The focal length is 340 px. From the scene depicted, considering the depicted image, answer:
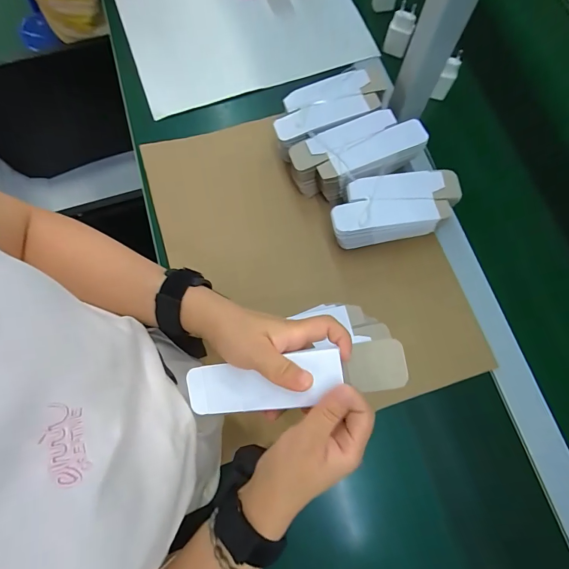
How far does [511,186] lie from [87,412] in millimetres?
800

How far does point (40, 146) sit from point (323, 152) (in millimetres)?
856

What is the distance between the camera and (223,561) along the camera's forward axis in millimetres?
238

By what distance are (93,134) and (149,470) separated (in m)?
1.00

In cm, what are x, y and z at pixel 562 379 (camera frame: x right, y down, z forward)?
(56.6, 19.3, 69.5)

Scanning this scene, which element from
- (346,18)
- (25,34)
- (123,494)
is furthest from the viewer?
(25,34)

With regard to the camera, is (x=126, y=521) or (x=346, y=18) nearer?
(x=126, y=521)

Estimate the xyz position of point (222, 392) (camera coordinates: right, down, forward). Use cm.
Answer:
(-5.2, 9.1, 28.5)

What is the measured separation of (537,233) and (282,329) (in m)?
0.69

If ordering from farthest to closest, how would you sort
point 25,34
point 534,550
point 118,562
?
point 25,34, point 534,550, point 118,562

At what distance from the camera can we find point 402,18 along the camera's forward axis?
23.44 inches

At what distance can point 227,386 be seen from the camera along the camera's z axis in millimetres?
283

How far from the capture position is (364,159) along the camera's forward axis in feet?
1.55

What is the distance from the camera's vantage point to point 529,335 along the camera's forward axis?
73.0 centimetres

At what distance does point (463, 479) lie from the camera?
1.619ft

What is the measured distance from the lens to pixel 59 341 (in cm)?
17.5

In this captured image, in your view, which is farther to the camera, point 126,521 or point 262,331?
point 262,331

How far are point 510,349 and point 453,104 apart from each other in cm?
43.0

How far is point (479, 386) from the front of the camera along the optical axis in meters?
0.53

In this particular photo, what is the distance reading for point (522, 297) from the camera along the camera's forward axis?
2.423ft

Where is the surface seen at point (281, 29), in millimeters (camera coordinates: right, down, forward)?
(-6, -512, 708)

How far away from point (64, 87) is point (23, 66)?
0.264 ft

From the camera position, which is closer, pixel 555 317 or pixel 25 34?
pixel 555 317
